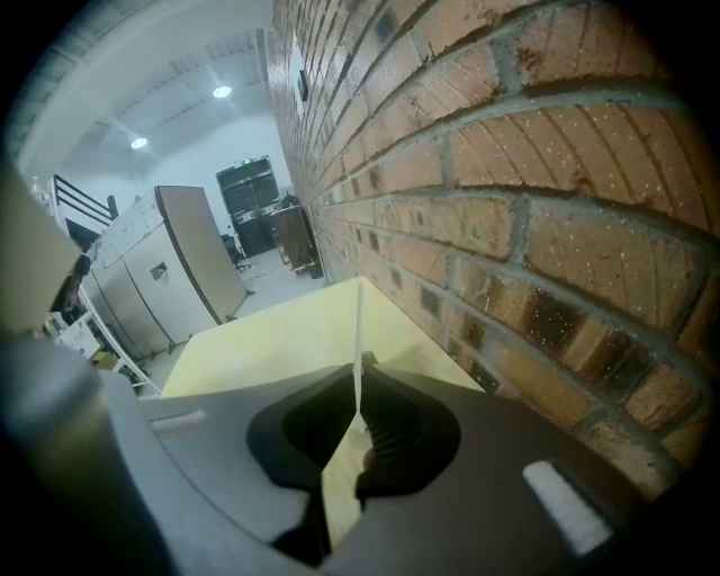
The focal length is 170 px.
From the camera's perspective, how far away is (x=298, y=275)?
9.379ft

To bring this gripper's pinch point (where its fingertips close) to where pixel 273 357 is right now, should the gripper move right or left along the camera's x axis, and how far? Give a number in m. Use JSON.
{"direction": "left", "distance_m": 0.171}

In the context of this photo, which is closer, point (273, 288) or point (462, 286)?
point (462, 286)

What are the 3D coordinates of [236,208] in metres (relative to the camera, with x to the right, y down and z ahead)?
(-3.952, -2.355, 4.502)

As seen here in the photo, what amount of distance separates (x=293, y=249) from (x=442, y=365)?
102.18 inches

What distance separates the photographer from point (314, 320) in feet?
1.305

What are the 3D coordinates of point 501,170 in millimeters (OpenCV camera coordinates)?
(100, -79, 86)

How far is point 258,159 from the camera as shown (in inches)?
158.45

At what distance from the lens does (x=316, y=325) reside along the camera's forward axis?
1.242ft

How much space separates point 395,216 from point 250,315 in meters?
0.491

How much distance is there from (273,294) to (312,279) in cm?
62.5

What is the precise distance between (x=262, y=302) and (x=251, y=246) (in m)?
3.889

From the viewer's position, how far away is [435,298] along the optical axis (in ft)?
0.738

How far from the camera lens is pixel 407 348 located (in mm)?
271

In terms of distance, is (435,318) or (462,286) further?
(435,318)

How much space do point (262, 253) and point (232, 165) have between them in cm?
295.3

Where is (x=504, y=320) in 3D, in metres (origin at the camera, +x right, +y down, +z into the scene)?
(0.134, 0.035, 0.127)

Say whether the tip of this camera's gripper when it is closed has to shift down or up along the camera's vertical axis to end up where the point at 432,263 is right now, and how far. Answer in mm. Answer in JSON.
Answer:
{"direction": "up", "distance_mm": 76}

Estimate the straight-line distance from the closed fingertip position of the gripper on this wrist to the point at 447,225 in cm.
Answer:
15.8

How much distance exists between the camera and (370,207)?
0.318m

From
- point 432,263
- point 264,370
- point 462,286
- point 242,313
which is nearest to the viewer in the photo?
point 462,286

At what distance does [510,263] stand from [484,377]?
151 millimetres

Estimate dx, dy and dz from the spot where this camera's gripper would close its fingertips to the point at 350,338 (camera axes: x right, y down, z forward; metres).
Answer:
(-0.012, 0.058, 0.218)

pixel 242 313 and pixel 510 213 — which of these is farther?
pixel 242 313

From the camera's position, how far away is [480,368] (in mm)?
172

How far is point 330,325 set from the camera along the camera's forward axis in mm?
369

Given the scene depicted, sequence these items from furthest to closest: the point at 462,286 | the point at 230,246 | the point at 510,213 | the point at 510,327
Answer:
the point at 230,246 > the point at 462,286 > the point at 510,327 > the point at 510,213
